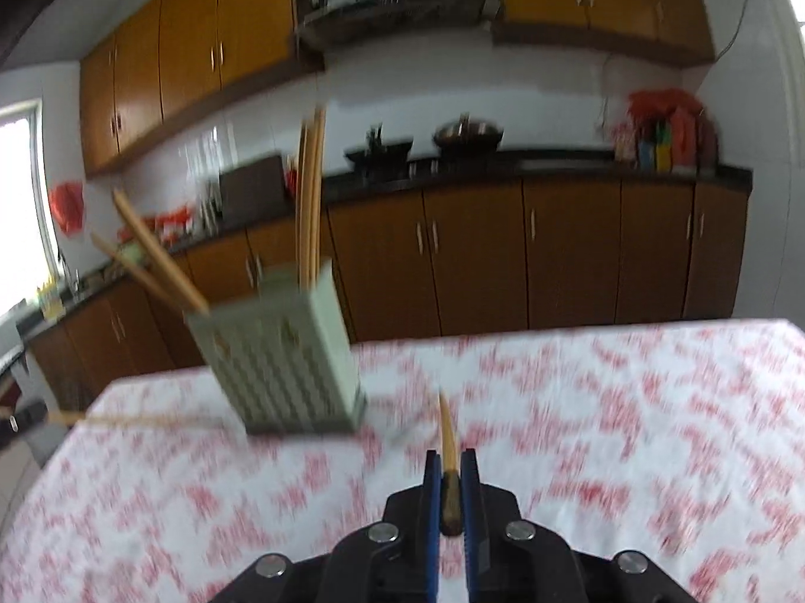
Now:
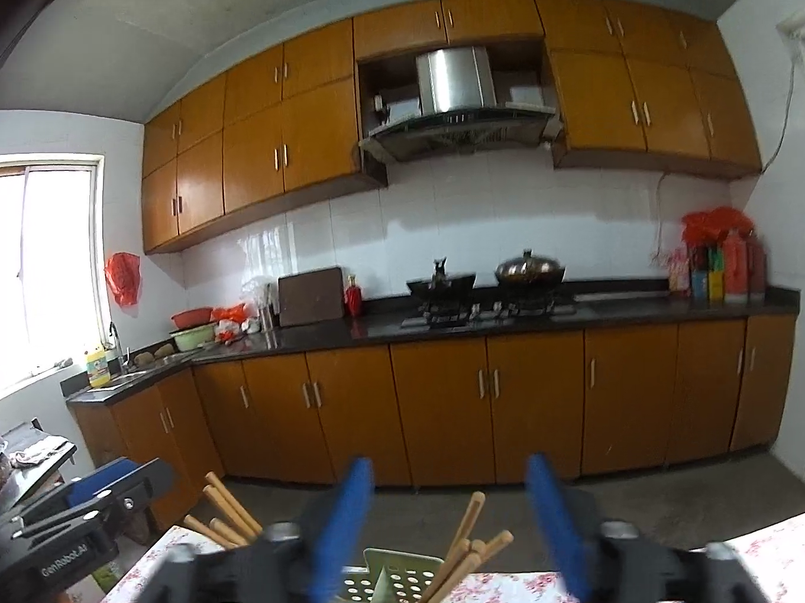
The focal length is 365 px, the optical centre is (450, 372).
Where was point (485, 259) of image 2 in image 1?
[424, 130]
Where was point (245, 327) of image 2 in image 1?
[189, 228]
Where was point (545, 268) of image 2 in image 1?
[482, 130]
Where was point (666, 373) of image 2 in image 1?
[610, 229]
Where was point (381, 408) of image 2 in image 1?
hidden
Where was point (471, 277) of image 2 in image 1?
[408, 143]
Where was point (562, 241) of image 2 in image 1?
[504, 113]
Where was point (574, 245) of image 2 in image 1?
[517, 116]
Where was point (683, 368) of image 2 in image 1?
[628, 225]
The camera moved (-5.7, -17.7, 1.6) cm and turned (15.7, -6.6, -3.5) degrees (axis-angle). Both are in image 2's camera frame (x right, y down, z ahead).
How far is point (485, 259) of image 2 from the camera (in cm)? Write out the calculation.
Same point in image 1: (424, 130)
Lens distortion: too large to triangulate
Depth ≈ 177.3 cm
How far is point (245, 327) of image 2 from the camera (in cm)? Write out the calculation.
Same point in image 1: (189, 228)
Lens distortion: too large to triangulate
Depth ≈ 191.8 cm
